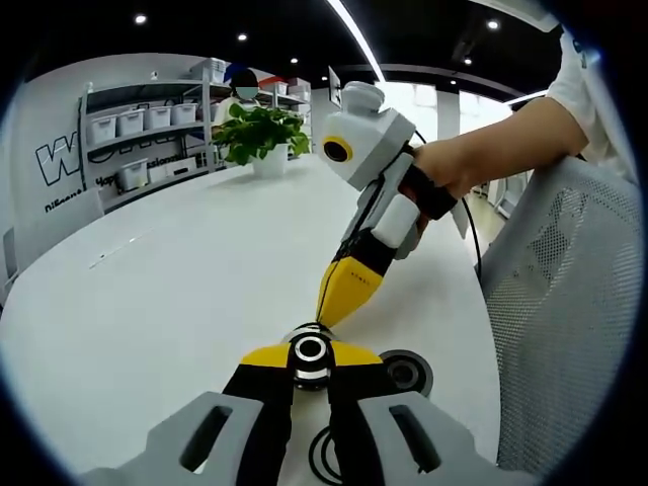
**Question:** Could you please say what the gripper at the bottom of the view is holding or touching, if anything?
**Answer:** It is holding a small round part with a dark ring and a shiny metallic rim.

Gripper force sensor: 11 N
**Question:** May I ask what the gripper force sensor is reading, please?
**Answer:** The gripper force sensor is reading 11 N.

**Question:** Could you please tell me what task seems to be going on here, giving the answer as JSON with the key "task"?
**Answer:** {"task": "handling or assembling a small round part with two hand-held grippers"}

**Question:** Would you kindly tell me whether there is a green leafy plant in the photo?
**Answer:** Yes, there is.

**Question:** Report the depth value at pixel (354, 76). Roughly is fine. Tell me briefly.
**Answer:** Its depth is about 423 cm.

